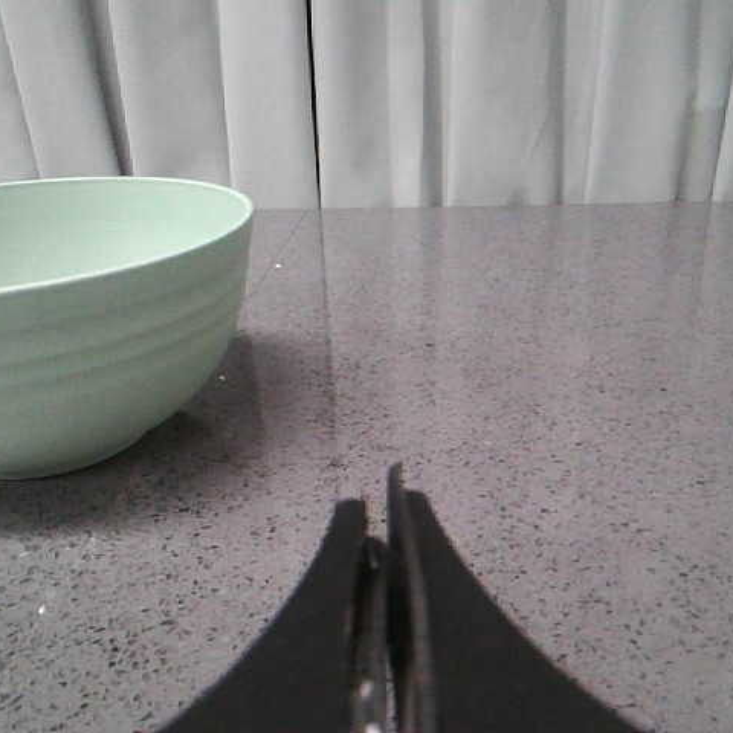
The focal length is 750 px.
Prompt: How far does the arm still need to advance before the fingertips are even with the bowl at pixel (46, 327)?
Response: About 12.3 centimetres.

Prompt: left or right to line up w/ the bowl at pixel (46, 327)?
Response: Left.

